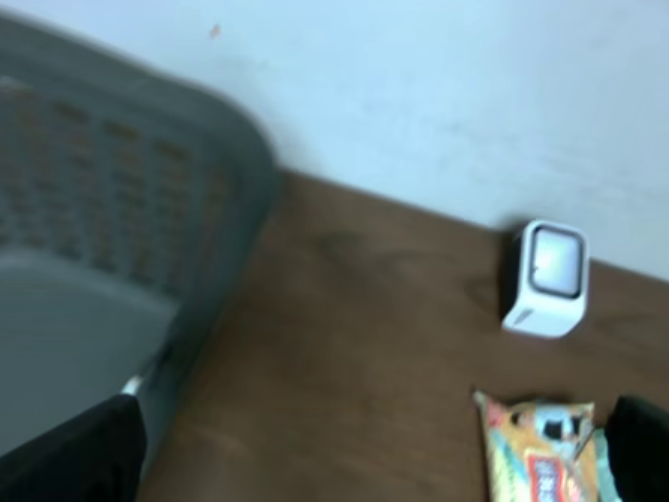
- the surface at [365, 140] distance from lens: 58.6 centimeters.
- depth to the surface at [77, 138]: 34.5 centimeters.
- depth of the surface at [443, 315]: 58.6 centimeters.
